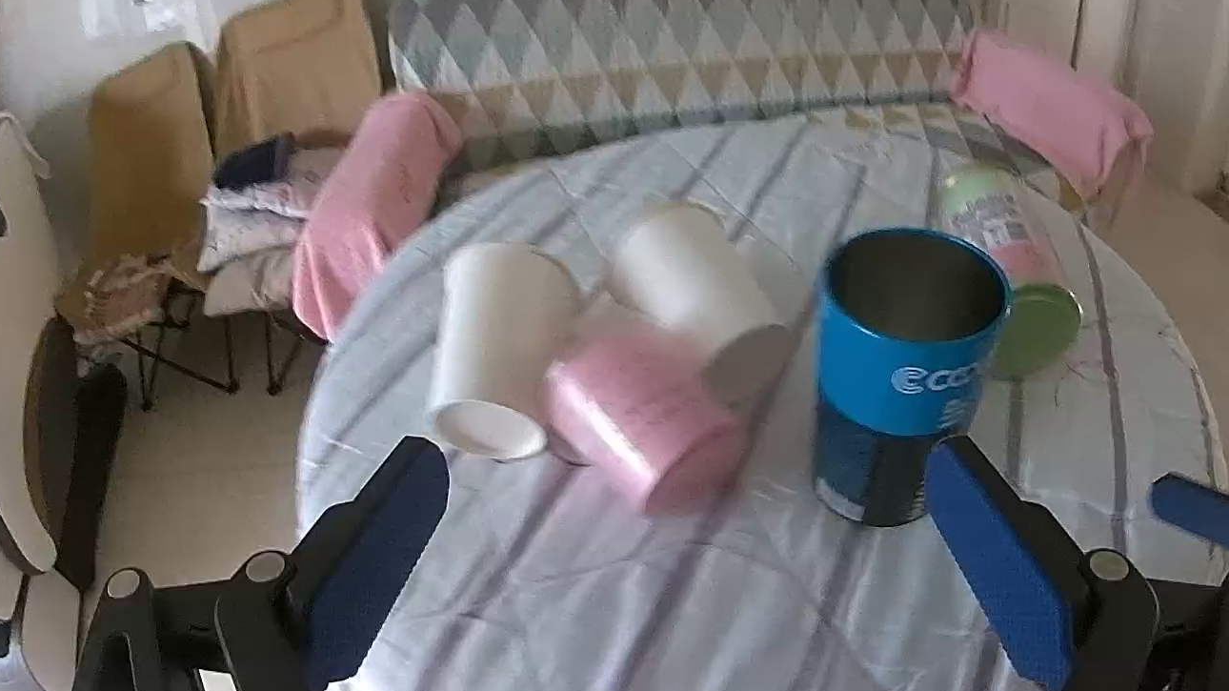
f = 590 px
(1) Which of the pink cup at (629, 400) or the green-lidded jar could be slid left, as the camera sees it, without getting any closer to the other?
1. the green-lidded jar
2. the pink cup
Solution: 2. the pink cup
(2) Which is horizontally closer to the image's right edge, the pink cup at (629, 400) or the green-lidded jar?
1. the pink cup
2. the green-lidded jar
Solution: 2. the green-lidded jar
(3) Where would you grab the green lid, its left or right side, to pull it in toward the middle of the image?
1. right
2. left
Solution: 2. left
